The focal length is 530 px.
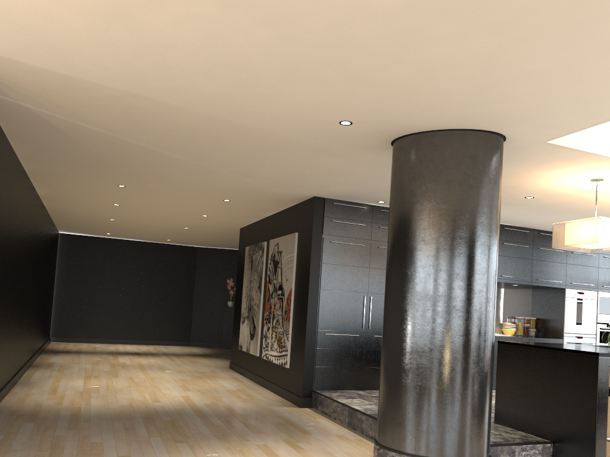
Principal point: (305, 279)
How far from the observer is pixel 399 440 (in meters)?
4.08

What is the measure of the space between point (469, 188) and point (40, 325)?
894cm

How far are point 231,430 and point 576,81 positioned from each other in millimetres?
4191

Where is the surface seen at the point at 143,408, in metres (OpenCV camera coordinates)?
(-1.87, 1.50, 6.07)

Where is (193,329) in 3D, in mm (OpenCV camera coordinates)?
(-3032, 1380, 14352)

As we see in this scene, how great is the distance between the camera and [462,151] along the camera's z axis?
4.04 m

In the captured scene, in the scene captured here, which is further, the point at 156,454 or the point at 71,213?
the point at 71,213

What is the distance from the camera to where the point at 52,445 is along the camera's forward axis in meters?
4.38

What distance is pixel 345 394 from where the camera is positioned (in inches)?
261

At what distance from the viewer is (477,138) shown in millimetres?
4044

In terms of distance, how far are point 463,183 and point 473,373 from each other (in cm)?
145

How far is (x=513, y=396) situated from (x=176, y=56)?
4301 mm

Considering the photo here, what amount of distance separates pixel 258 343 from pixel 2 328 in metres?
3.79

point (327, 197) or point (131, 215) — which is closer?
point (327, 197)

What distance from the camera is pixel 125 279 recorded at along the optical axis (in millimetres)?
13742

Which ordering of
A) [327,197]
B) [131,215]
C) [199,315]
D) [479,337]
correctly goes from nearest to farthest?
[479,337] → [327,197] → [131,215] → [199,315]

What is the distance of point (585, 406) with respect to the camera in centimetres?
445

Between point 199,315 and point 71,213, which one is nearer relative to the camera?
point 71,213

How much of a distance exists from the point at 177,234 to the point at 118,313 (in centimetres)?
315

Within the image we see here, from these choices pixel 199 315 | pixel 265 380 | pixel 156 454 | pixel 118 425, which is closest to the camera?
pixel 156 454

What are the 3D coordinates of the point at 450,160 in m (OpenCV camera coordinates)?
(1.12, -0.91, 4.06)

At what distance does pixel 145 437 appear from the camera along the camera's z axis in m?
4.85

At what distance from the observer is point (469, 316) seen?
156 inches
